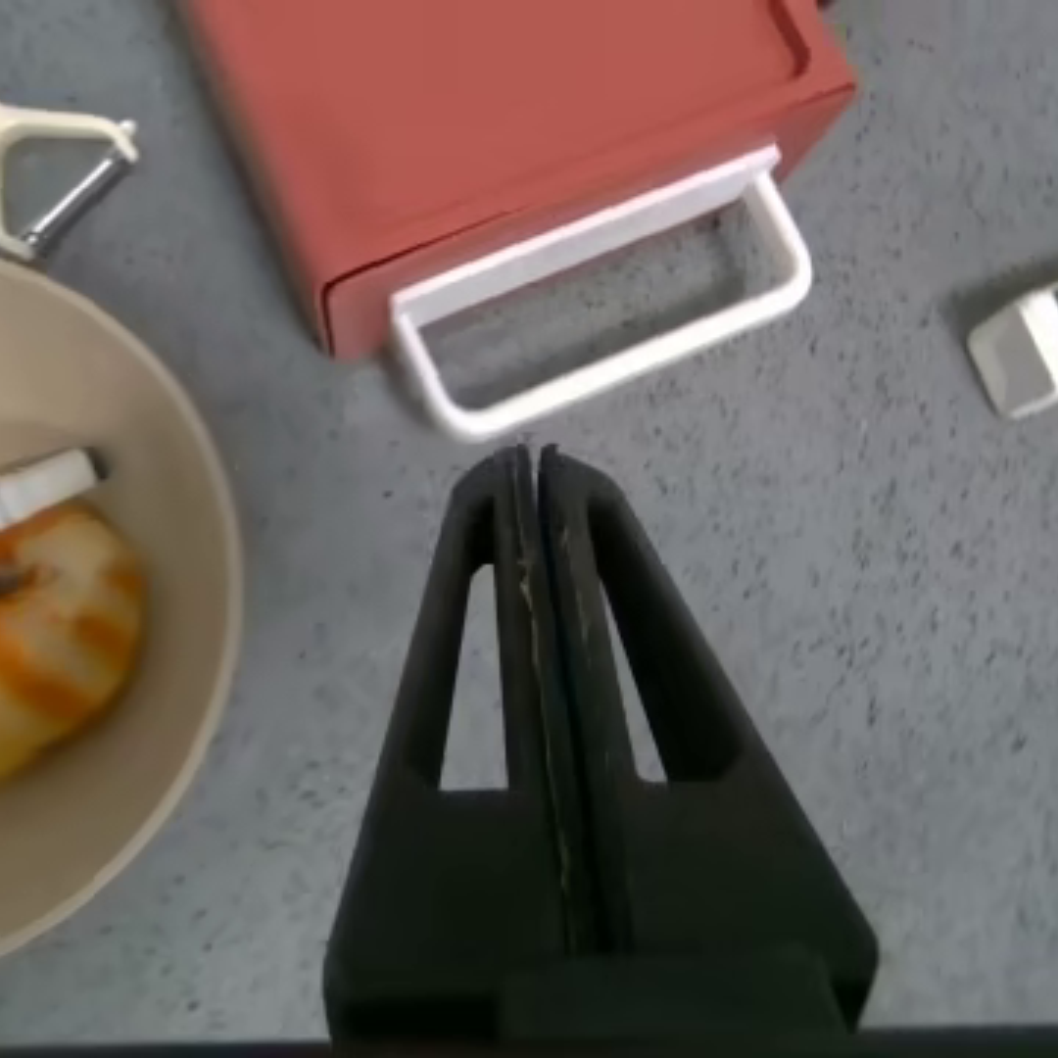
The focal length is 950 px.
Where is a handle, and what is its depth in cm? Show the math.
Position in the image: (565, 248)
Opposite edges: (414, 375), (794, 226)
Apparent size = sqrt((794 - 414)**2 + (375 - 226)**2) = 408 px
Real size ~ 14.8 cm
Distance from the camera = focal length * real size / apparent size = 950 * 14.8 / 408 = 34.5 cm
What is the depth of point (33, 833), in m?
0.280
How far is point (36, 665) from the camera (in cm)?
29.4
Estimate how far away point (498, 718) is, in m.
0.346
